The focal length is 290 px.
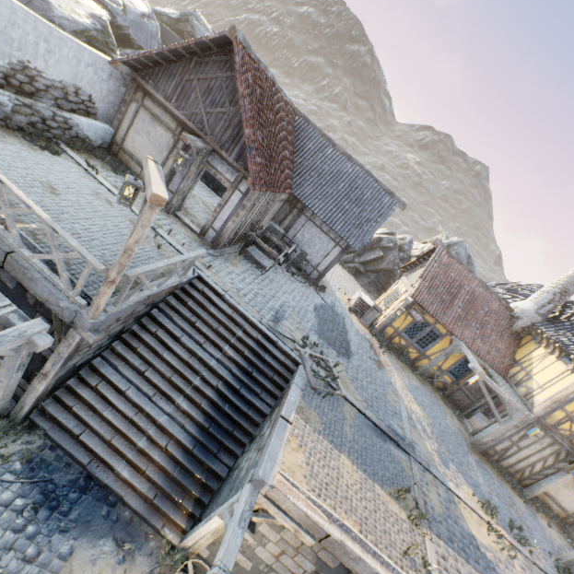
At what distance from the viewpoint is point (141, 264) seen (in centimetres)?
796

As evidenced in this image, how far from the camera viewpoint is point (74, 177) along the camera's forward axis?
891cm

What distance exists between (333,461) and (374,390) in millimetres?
4799

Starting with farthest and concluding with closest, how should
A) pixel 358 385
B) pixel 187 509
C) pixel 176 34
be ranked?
pixel 176 34
pixel 358 385
pixel 187 509

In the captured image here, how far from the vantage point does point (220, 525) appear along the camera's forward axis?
242 inches

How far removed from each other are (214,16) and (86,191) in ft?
305

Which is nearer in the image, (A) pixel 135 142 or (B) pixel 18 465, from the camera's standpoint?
(B) pixel 18 465

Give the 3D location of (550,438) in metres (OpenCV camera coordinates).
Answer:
(11.55, 6.63, 12.87)

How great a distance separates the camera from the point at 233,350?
899 cm

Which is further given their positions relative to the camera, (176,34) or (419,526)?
(176,34)

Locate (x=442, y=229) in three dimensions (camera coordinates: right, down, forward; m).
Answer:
(41.81, -15.30, 79.13)

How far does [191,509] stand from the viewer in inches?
275

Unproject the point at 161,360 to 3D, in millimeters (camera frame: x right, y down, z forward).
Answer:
(-3474, 2048, 8176)

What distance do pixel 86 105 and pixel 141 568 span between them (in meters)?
13.2

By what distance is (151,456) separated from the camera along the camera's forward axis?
7.16 metres

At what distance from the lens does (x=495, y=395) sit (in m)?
15.0

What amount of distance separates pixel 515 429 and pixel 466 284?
7.20 metres

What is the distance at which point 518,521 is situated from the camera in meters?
11.3

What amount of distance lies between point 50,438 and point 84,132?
955 cm

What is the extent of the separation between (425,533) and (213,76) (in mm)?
14269

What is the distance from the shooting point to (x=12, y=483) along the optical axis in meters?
5.85

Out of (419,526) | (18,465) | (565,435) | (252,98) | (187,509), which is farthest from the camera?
(565,435)

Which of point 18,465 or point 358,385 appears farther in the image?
point 358,385
